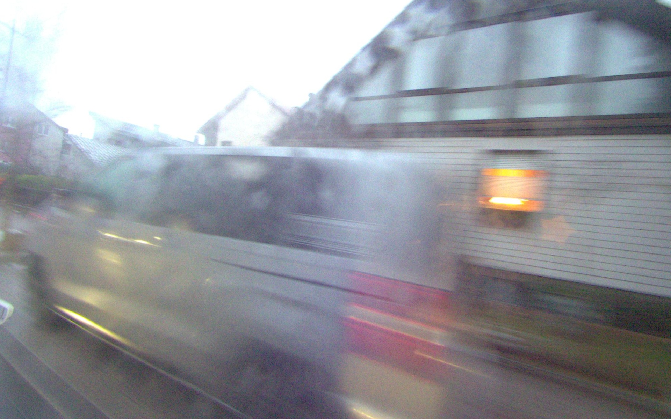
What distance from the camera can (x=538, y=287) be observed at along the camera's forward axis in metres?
6.62

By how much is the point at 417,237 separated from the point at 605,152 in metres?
6.57

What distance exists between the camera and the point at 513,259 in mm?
6913

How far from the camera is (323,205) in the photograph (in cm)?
191

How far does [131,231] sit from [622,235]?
7.44m

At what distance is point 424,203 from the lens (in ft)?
5.63

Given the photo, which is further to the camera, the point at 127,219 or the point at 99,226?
the point at 99,226

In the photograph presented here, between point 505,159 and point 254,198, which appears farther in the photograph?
point 505,159

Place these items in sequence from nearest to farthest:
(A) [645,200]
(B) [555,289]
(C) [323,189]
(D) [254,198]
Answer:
(C) [323,189]
(D) [254,198]
(B) [555,289]
(A) [645,200]

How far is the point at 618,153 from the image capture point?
20.3ft

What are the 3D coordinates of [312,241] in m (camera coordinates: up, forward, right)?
(-0.12, 1.91, -0.14)

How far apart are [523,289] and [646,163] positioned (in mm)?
2938

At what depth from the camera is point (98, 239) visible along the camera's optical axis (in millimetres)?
2928

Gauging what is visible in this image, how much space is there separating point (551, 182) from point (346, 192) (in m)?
6.35

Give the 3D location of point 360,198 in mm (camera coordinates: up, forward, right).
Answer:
(99, 1773, 122)

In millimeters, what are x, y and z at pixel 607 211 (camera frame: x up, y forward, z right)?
(139, 6216, 4886)

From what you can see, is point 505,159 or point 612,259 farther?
point 505,159

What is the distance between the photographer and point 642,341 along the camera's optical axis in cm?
551

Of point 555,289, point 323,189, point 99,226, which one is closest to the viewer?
point 323,189

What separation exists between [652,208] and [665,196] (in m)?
0.25

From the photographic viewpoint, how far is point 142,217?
2.65m

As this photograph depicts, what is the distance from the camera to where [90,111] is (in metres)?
6.94

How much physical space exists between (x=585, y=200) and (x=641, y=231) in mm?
1754
